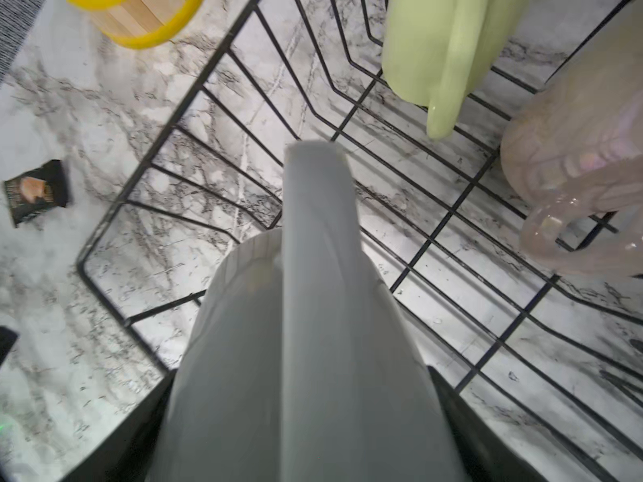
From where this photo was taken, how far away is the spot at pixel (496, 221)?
23.1 centimeters or so.
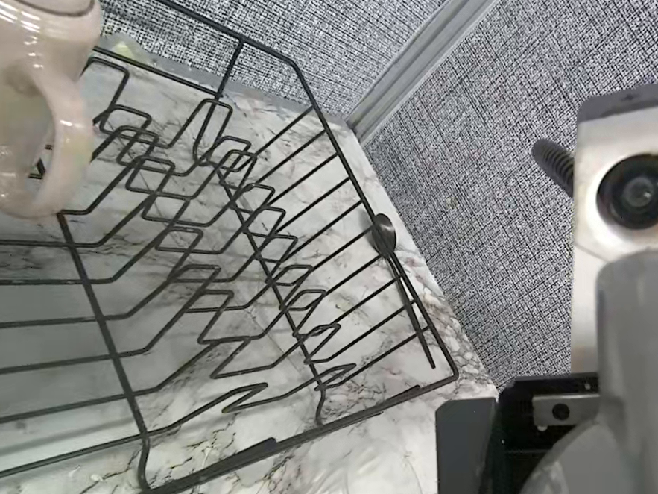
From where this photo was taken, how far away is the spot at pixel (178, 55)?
60.7 centimeters or so.
